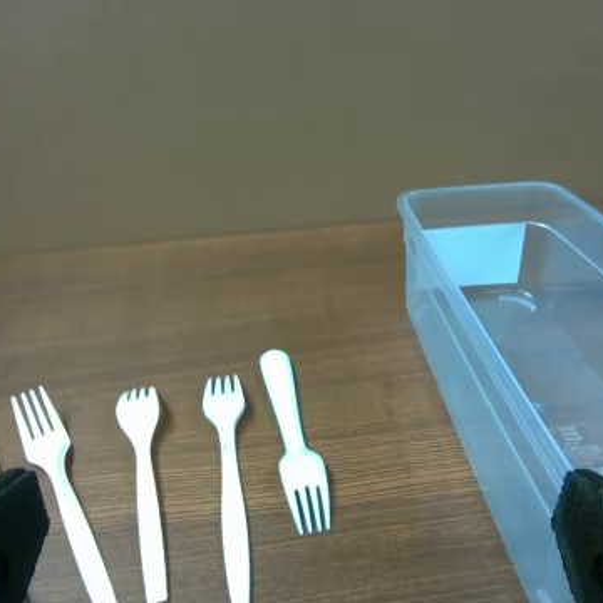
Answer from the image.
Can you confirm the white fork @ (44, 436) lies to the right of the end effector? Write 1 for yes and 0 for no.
0
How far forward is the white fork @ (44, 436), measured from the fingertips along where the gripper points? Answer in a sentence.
Along where the gripper points, the separation between its tips and the white fork @ (44, 436) is 210 mm.
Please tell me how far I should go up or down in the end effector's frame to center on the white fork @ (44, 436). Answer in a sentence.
The up/down offset of the white fork @ (44, 436) from the tool axis, in the gripper's own frame, is 163 mm down.
